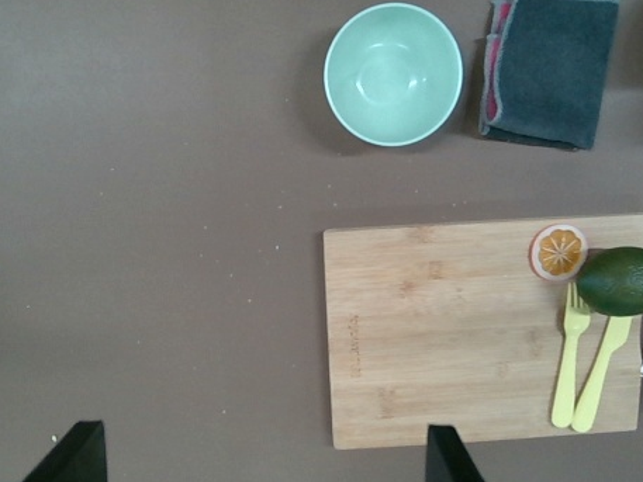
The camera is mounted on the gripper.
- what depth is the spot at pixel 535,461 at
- Approximately 60.8 centimeters.
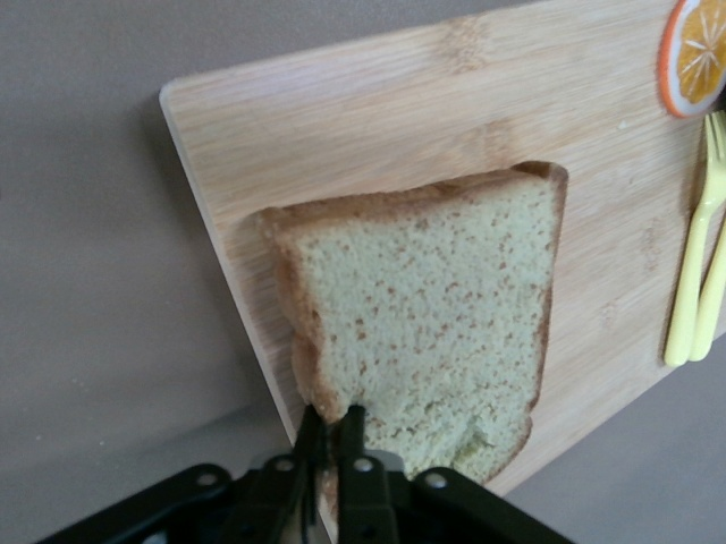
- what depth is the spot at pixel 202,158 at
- Approximately 12.2 centimeters.
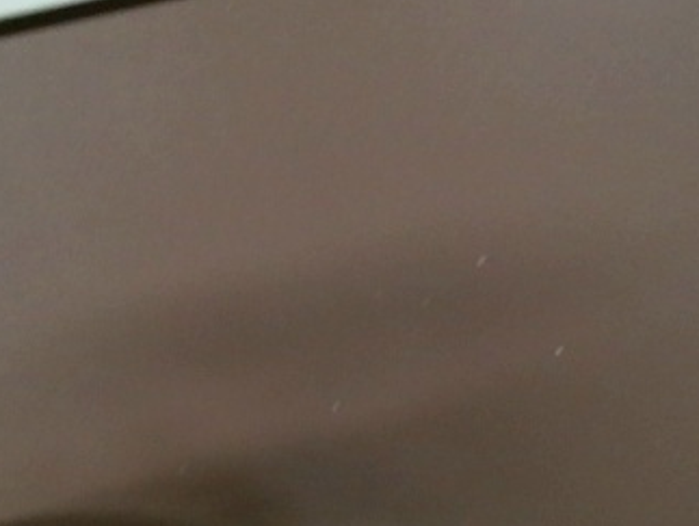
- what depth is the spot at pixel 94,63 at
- Approximately 27.7 centimeters.
